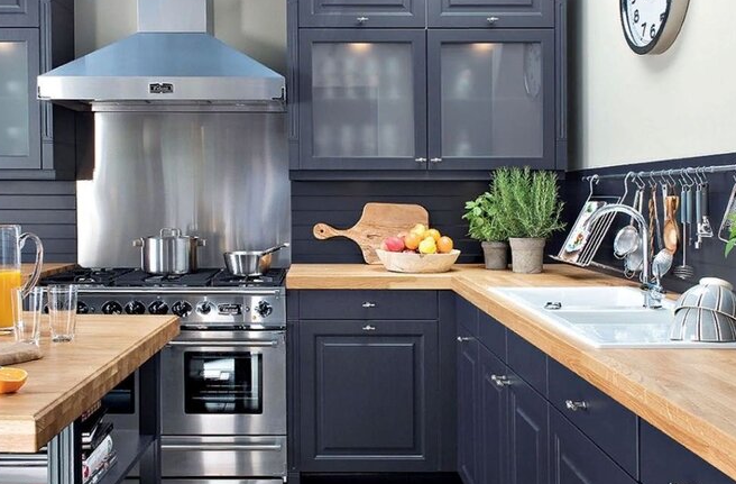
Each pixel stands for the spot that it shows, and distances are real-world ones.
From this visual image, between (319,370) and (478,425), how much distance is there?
83 centimetres

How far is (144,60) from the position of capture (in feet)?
13.0

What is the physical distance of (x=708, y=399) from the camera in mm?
1408

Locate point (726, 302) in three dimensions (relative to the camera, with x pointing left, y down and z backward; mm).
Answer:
(-773, 131, -1959)

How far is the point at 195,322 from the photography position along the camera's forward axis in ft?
12.5

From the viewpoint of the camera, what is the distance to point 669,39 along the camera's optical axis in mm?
3041

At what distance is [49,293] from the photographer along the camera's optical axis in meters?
1.98

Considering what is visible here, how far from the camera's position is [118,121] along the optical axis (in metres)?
4.54

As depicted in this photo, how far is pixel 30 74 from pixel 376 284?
189 centimetres

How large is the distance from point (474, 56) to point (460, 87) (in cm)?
15

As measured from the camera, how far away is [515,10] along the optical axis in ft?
13.5

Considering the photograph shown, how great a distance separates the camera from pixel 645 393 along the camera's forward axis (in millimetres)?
1496

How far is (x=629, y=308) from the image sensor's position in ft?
9.00

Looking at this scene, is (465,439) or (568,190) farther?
(568,190)

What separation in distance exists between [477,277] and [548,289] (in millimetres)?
606

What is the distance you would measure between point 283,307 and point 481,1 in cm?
165

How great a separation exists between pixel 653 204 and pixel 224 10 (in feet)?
8.04

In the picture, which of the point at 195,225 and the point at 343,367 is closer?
the point at 343,367

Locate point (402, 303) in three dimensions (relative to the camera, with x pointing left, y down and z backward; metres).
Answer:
(-0.15, 0.26, -3.83)

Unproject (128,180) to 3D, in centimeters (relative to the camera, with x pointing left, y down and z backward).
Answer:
(122, -31, -455)

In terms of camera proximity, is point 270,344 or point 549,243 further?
point 549,243
